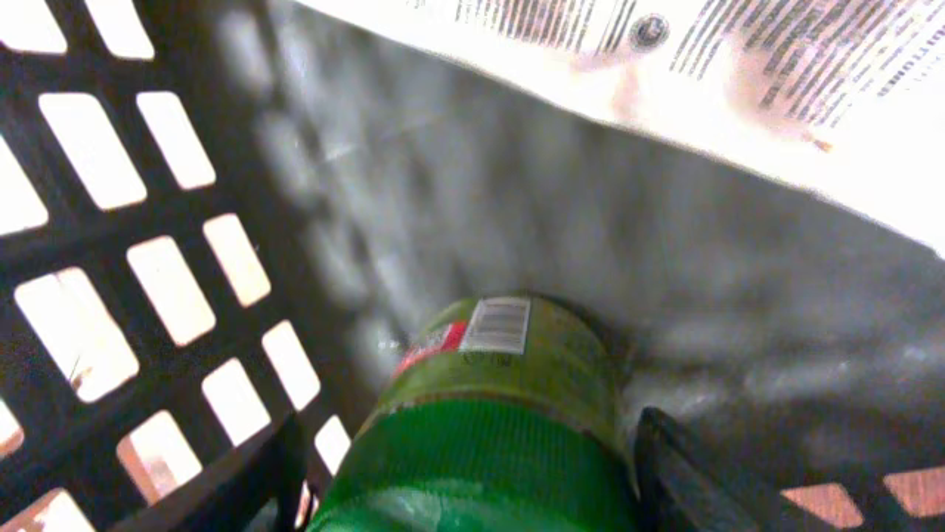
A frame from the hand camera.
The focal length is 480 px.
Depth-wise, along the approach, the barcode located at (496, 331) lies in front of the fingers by 2.5 centimeters.
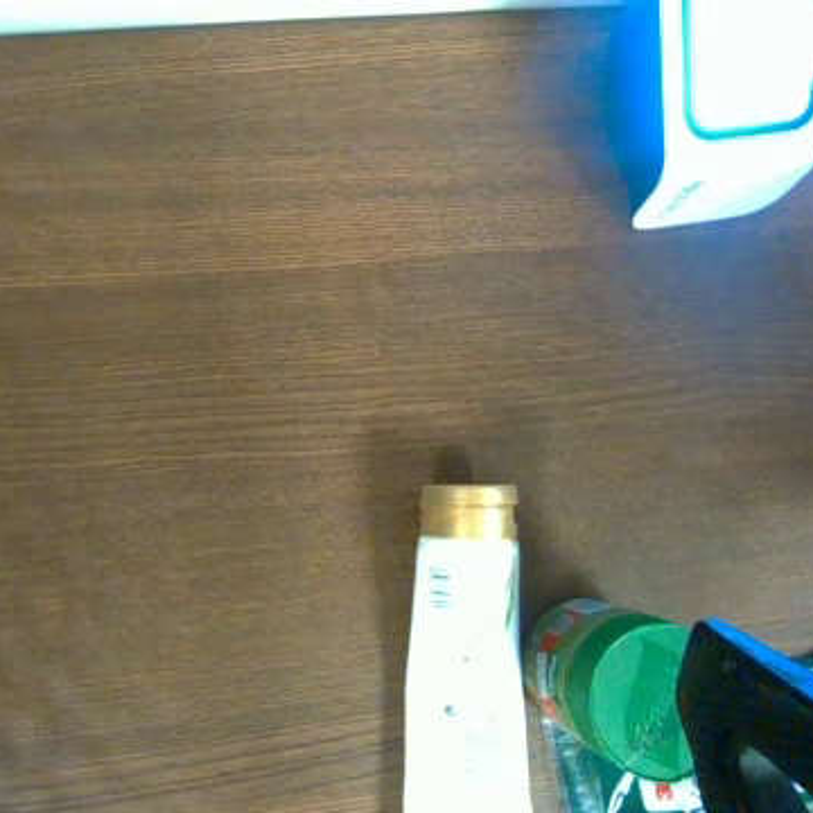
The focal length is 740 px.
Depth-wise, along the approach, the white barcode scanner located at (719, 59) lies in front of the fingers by 32.6 centimeters.
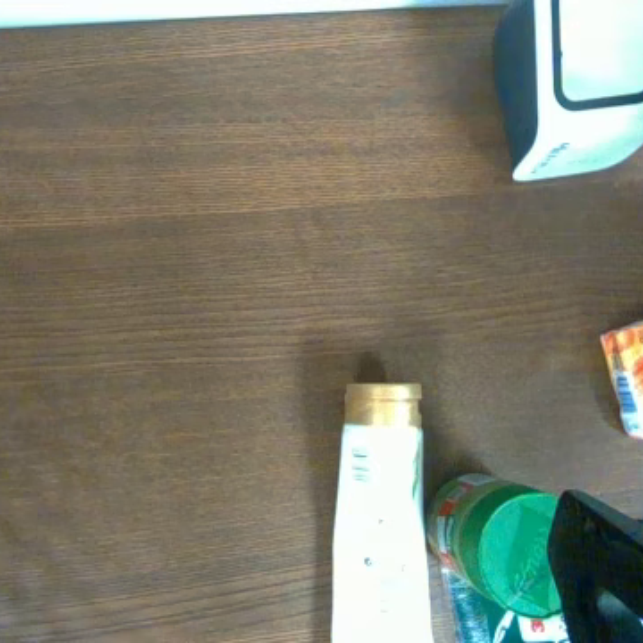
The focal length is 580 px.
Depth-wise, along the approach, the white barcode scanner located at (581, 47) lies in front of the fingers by 32.6 centimeters.
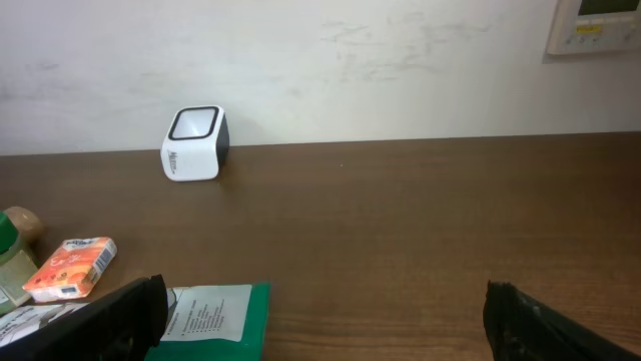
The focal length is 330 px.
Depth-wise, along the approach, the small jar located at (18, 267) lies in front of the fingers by 17.4 centimeters.
